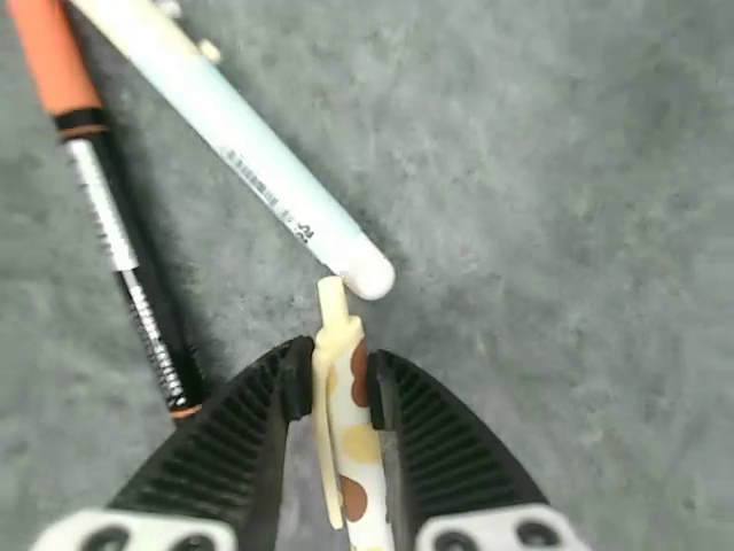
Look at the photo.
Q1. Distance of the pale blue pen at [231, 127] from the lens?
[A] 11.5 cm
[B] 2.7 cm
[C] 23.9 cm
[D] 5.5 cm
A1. A

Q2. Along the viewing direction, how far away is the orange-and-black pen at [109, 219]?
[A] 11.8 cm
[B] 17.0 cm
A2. A

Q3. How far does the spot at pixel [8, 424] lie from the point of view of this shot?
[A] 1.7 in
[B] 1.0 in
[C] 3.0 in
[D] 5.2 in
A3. D

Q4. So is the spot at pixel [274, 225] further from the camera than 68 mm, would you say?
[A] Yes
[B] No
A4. A

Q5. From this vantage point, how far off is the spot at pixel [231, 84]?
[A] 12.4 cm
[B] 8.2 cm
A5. A

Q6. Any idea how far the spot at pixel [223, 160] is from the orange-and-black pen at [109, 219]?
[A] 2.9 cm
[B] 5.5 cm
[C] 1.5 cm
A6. A

